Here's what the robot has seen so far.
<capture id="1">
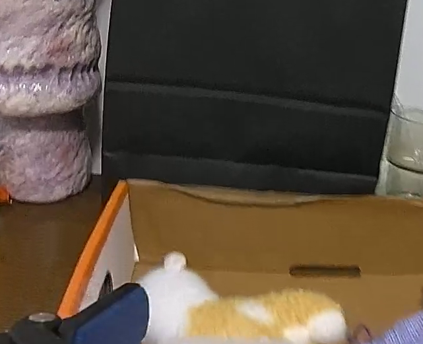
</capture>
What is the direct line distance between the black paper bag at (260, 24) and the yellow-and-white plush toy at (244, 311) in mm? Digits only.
251

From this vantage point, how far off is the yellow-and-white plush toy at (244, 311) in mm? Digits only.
255

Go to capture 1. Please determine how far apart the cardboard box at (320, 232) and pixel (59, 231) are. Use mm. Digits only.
235

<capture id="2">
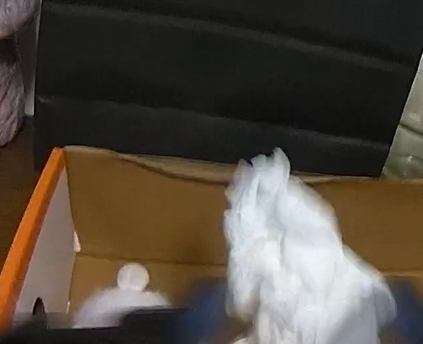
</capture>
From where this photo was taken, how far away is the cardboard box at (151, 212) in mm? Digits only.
279

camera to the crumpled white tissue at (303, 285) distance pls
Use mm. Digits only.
144

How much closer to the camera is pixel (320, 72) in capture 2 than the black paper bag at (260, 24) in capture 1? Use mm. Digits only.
87

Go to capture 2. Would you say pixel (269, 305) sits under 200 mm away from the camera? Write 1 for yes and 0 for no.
1

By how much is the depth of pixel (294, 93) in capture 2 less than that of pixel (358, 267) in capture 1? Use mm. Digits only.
67

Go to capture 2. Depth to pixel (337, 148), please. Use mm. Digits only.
345

